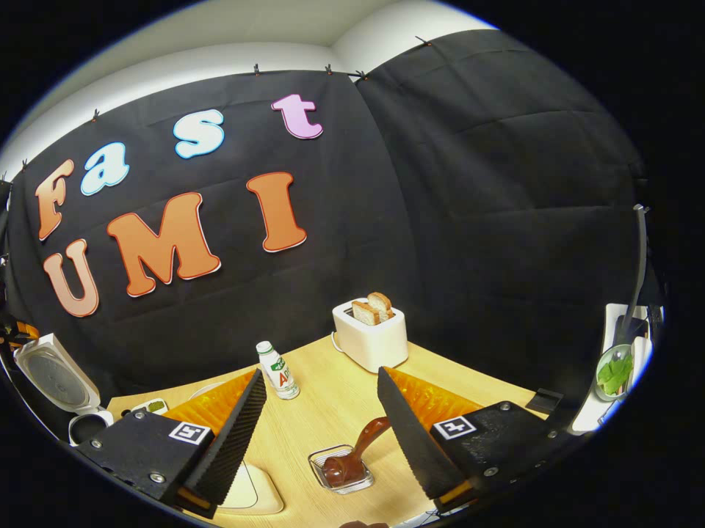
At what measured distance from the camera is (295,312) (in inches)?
33.17

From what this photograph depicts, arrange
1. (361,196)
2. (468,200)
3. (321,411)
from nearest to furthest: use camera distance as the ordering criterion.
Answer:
(321,411) < (468,200) < (361,196)

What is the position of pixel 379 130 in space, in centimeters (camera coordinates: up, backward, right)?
(71.9, -95.7, 15.5)

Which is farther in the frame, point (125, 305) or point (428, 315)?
point (428, 315)

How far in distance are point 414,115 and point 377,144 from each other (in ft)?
0.81

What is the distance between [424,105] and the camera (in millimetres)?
751

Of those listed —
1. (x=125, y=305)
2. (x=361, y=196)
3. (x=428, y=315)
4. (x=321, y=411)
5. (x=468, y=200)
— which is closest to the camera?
(x=321, y=411)

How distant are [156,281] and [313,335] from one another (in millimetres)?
636

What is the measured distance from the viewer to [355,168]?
0.90m

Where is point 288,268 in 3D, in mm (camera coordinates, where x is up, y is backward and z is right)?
(-19, -814, -225)

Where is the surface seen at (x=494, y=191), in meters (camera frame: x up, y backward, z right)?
(0.294, -0.700, 0.524)

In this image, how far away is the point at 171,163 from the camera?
0.55 meters

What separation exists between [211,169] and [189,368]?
0.84m

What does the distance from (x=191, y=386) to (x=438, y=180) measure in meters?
1.27

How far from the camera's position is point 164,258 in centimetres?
58.4

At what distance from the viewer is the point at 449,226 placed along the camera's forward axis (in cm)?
89.2

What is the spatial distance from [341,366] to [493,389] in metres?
0.42

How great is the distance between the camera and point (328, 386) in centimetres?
53.2

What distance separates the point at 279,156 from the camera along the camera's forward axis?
74.8cm

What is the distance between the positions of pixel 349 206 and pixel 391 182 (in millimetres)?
258

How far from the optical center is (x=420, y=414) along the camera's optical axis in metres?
0.08

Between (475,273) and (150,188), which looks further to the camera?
(475,273)
